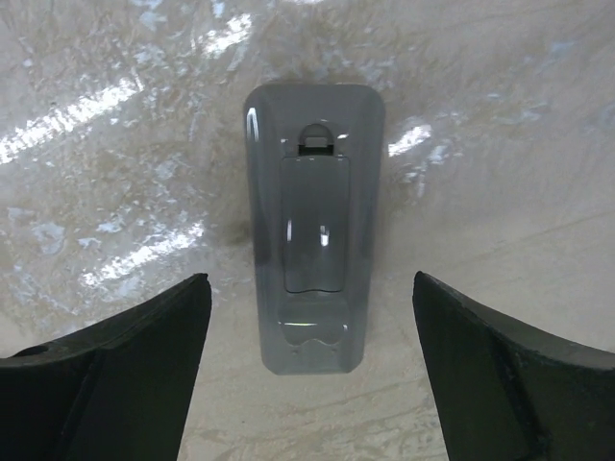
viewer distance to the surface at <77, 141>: 14.3 cm
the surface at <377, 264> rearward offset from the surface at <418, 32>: 4.2 cm
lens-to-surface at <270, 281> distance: 15.7 cm
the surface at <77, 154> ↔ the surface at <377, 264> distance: 13.2 cm
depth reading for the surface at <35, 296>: 17.3 cm
